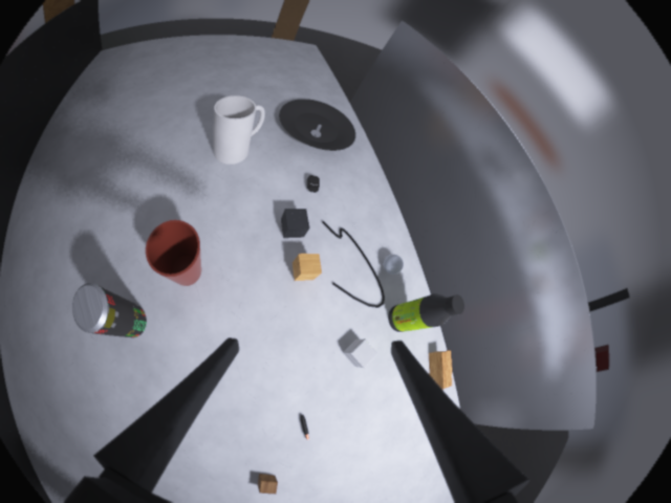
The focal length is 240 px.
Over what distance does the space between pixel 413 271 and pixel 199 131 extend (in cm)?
55.8

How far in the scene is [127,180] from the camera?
314mm

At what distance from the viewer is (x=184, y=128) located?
0.398m

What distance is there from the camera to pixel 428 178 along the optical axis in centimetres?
83.3

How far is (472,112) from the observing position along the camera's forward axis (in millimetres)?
599

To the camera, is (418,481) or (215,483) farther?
(418,481)

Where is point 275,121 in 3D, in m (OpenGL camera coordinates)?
(-0.145, 0.313, -0.501)

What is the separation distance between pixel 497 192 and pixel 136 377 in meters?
0.938

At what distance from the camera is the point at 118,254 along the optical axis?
0.903 feet

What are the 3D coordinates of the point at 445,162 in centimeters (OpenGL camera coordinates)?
(39.1, 31.6, -74.9)

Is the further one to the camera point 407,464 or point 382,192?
point 382,192

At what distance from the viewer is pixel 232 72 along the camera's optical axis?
20.36 inches

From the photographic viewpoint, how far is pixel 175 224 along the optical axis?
25.3 cm

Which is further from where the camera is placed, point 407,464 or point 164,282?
point 407,464

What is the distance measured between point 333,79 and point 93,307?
88.5 centimetres

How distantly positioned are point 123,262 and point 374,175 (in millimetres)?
558

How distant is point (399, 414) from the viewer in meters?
0.365
